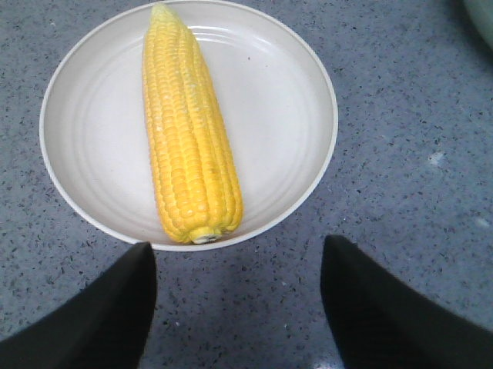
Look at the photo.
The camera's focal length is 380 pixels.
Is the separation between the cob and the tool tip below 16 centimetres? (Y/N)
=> Y.
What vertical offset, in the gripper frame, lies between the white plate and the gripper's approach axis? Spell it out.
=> Two centimetres up.
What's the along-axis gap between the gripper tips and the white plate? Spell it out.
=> Nineteen centimetres.
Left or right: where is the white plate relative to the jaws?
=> Right.
